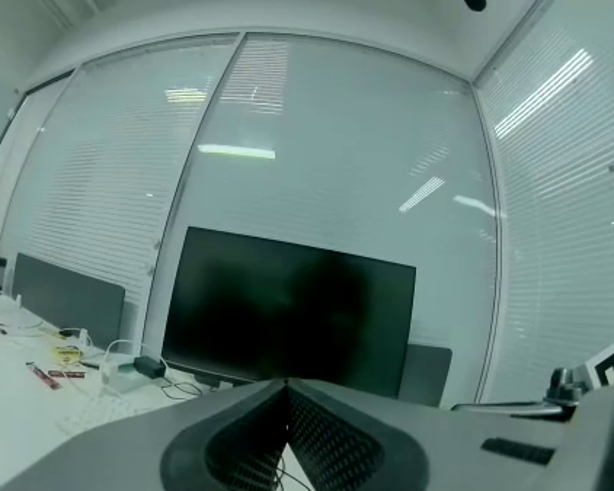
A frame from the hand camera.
[request] Tell me how far into the scene the point at <143, 166> sits, measured from the camera. (in millimetres)
[reply] Approx. 723 mm
[request] From the camera's point of view, is the point at <176, 99> more than 1700 mm away?
[reply] No
[request] Please report the distance between the lens and the point at <428, 115>. (in millimetres)
[reply] Approx. 901 mm
